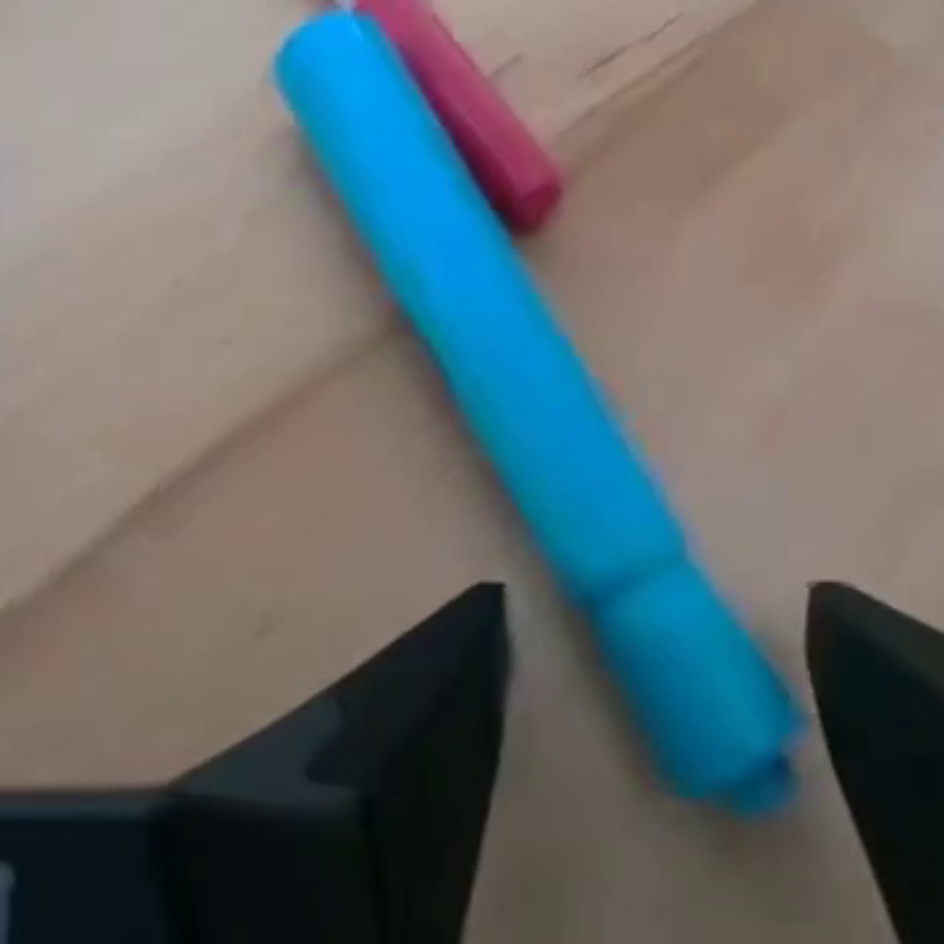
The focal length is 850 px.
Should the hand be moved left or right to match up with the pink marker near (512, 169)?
Left
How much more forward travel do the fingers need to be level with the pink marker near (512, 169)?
3.8 centimetres
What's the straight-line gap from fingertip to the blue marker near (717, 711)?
1.5 centimetres
